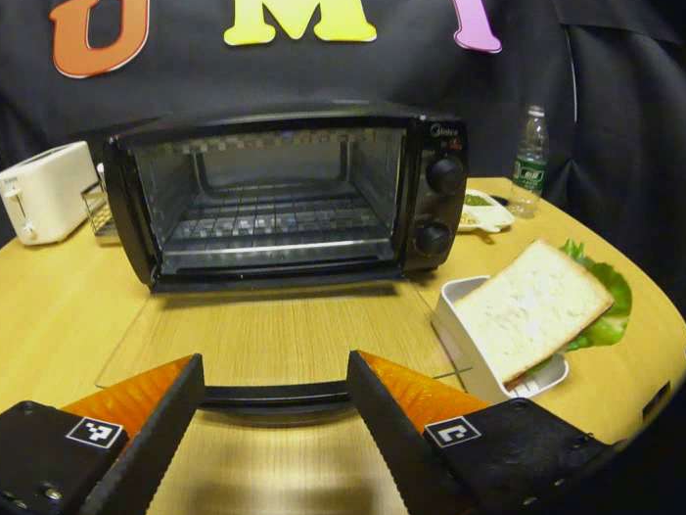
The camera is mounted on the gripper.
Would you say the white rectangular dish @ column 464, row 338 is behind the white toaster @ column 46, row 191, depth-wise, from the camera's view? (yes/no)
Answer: No
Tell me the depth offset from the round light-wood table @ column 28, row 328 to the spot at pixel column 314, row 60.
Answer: The spot at pixel column 314, row 60 is farther by 33.7cm.
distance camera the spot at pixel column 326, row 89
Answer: Roughly 58.8cm from the viewpoint.
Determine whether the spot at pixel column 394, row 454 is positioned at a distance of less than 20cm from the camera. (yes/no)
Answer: Yes
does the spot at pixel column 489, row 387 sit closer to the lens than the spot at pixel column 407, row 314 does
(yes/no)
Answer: Yes
